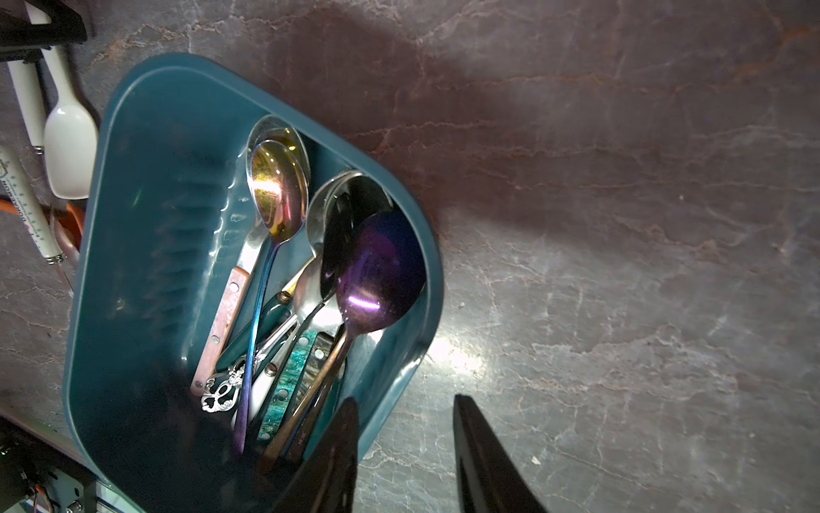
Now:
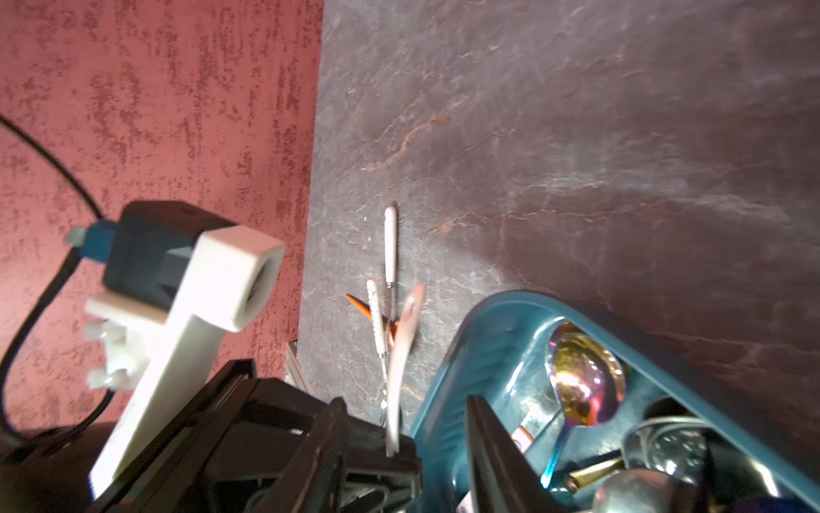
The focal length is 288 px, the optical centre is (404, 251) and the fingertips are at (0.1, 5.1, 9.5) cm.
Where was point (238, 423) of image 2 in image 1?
out of view
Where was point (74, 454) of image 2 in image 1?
out of view
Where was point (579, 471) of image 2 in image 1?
[289, 282]
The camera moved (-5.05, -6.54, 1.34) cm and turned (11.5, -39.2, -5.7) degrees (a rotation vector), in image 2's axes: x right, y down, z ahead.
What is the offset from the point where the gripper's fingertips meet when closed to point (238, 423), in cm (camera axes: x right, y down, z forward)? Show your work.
In image 1: out of view, so can't triangulate
Estimated depth ≈ 11.8 cm
Right of the camera ≈ -6.8 cm
Down from the camera ≈ 6.6 cm
From the fingertips = (right, down, depth) - fingertips = (-6.8, 6.6, 11.8) - (0.1, 5.1, 9.5) = (-6.9, 1.5, 2.3) cm
Is that point where the fingertips would close? no
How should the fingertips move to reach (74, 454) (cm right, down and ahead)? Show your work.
In image 1: out of view, so can't triangulate
Estimated depth ≈ 11.4 cm
Right of the camera ≈ -13.1 cm
Down from the camera ≈ 7.5 cm
From the fingertips = (right, down, depth) - fingertips = (-13.1, 7.5, 11.4) - (0.1, 5.1, 9.5) = (-13.2, 2.4, 1.9) cm
Is that point where the fingertips would close? no
